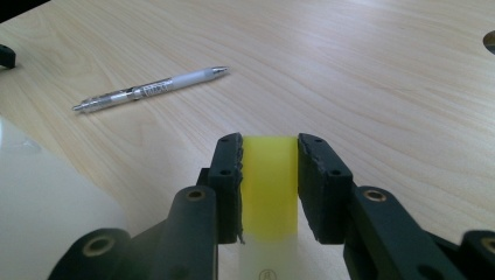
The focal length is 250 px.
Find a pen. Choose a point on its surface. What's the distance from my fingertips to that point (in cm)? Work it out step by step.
Where the fingertips would meet: pixel (267, 154), depth ≈ 11.2 cm
Pen: pixel (117, 97), depth ≈ 23.3 cm
Forward = object depth − fingertip depth = 23.3 − 11.2 = 12.1 cm
Right of the fingertips ≈ -12.8 cm
Down from the fingertips ≈ -4.5 cm
Distance = √(forward² + right² + down²) = √(12.1² + (-12.8)² + (-4.5)²) = 18.2 cm
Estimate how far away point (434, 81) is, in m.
0.21
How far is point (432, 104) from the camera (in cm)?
19.4
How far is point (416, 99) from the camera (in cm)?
19.9
